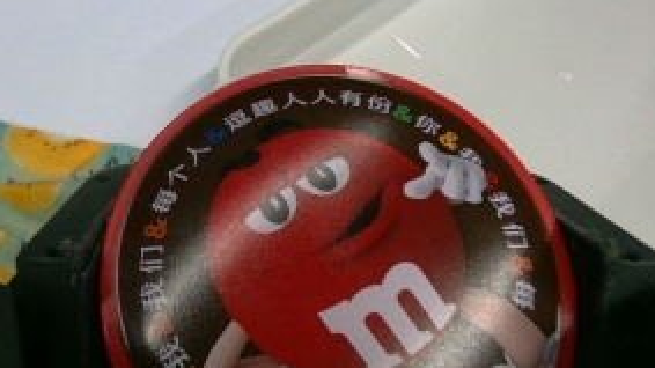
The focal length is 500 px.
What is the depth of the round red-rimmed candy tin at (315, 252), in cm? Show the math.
Real span ≈ 6.7 cm
Endpoints: (104, 254), (563, 251)
Apparent span = √((563 − 104)² + (254 − 251)²) = 459 px
Distance from the camera = focal length × real span / apparent span = 500 × 6.7 / 459 = 7.3 cm
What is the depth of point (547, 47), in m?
0.271
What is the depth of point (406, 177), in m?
0.077
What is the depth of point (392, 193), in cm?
7.6
